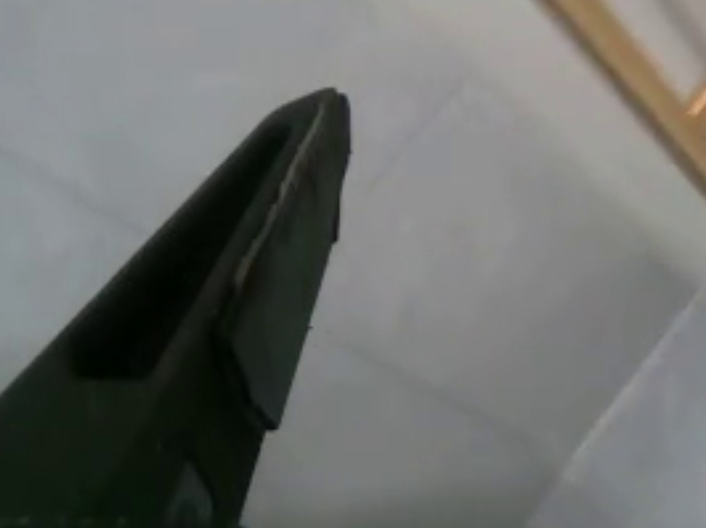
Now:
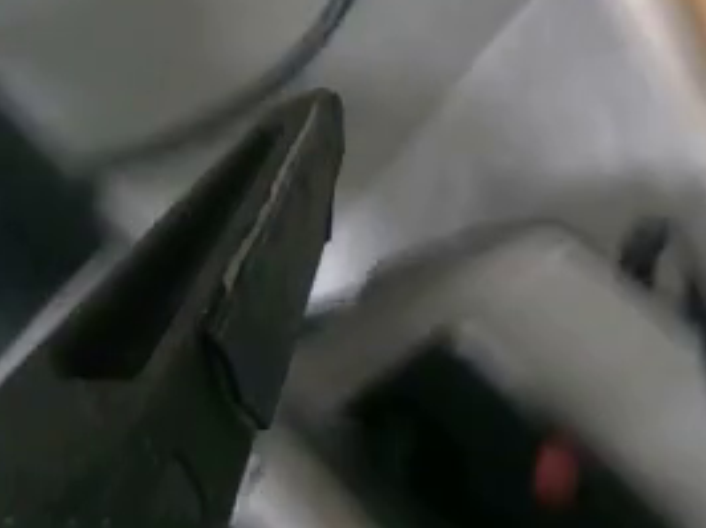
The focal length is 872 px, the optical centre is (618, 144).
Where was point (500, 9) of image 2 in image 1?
[609, 383]
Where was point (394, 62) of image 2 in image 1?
[487, 464]
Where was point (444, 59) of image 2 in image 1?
[548, 447]
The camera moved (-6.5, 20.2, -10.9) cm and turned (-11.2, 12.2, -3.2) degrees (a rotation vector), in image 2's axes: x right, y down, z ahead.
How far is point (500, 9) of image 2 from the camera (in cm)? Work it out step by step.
In image 1: (609, 383)
Lens distortion: small
Without the rotation = (609, 383) rotated by (11.2, -12.2, 3.2) degrees = (414, 204)
Parallax in y = 204 - 9 = 195 px
Pixels from centre = 204 - 144 = 60 px
Depth = (focal length * move down - pixels from centre * move ahead) / parallax = (872 * 20.2 - 60 * (-10.9)) / 195 = (17614.4 - (-654)) / 195 = 18268.4 / 195 = 93.7 cm
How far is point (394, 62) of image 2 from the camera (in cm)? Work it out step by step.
In image 1: (487, 464)
Lens distortion: small
Without the rotation = (487, 464) rotated by (11.2, -12.2, 3.2) degrees = (286, 280)
Parallax in y = 280 - 62 = 218 px
Pixels from centre = 280 - 144 = 136 px
Depth = (focal length * move down - pixels from centre * move ahead) / parallax = (872 * 20.2 - 136 * (-10.9)) / 218 = (17614.4 - (-1482.4)) / 218 = 19096.8 / 218 = 87.6 cm
